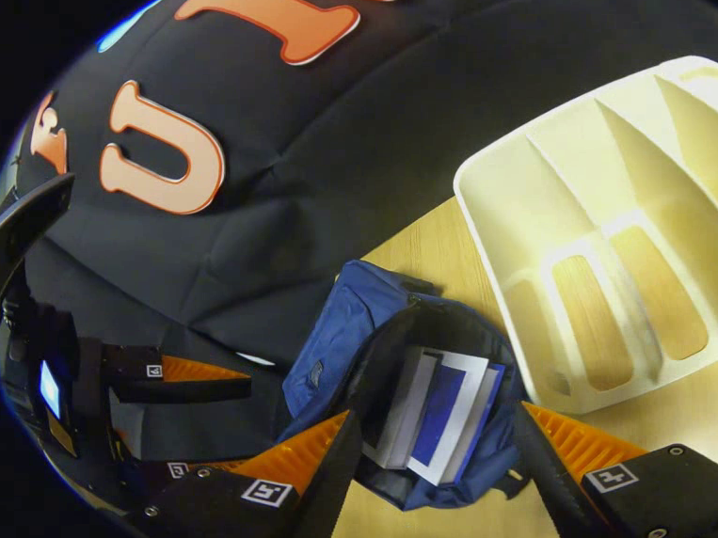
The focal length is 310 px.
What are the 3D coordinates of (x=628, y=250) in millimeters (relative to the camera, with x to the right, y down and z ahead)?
(298, -30, 239)

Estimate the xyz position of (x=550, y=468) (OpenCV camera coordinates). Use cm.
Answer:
(5.9, 7.6, 6.3)

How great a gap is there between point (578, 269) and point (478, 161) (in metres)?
0.19

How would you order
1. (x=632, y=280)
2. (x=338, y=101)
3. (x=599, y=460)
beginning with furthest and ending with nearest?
(x=338, y=101)
(x=632, y=280)
(x=599, y=460)

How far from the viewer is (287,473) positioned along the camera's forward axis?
8.0 cm

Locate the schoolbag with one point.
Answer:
(346, 334)

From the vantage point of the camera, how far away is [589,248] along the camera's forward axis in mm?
278

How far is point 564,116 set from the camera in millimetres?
188

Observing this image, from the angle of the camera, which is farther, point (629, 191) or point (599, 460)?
point (629, 191)

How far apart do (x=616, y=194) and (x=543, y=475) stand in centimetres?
33.4

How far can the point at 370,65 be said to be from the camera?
29.5 centimetres

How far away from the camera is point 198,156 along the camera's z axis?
40.3 cm

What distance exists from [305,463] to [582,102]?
1.115 feet

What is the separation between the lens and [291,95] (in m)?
0.33

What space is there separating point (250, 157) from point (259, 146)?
0.03m

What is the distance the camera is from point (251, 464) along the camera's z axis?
0.274ft

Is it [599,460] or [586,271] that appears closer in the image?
[599,460]

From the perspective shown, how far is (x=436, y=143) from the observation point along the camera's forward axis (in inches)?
16.34
